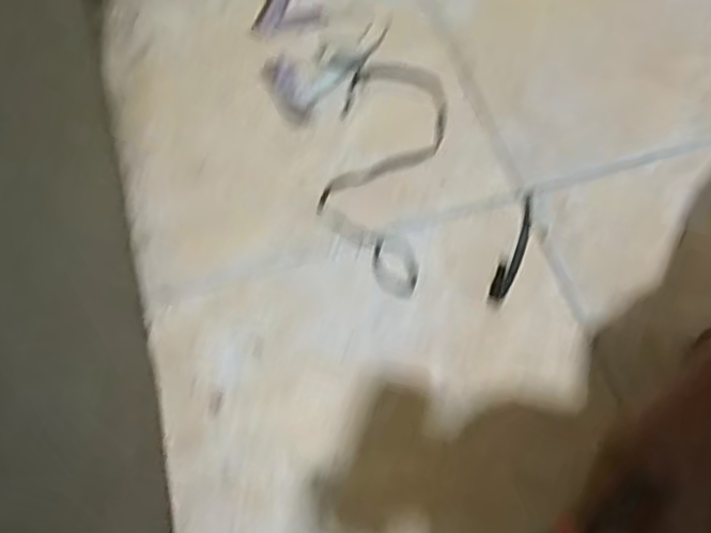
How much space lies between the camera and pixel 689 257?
0.612 metres

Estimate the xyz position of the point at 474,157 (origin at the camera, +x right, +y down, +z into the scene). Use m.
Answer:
(0.113, -0.103, 0.692)

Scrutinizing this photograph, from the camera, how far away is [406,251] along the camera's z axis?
644 millimetres

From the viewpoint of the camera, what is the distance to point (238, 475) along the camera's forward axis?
1.834 feet

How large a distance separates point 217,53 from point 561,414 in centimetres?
53.1

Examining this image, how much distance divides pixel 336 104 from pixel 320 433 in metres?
0.341

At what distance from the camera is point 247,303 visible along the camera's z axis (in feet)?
2.074

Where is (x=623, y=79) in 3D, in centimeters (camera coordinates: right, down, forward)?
(27.5, -19.2, 73.2)

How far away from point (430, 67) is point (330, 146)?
0.445 feet

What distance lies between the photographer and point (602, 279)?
60.7cm

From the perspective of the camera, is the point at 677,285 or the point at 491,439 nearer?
the point at 491,439

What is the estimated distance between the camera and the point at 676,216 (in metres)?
0.634

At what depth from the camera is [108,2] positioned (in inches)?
33.76

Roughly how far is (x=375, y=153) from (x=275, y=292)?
171mm

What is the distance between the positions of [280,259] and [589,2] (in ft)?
1.518

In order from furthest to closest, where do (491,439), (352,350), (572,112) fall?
(572,112)
(352,350)
(491,439)

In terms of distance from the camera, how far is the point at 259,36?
32.40 inches

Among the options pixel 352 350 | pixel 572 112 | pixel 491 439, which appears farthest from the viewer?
pixel 572 112

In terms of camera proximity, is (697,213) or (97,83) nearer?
(697,213)

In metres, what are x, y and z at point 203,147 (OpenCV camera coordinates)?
(-0.146, -0.115, 0.739)

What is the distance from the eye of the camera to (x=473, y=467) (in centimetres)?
52.9

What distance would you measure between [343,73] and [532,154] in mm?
215
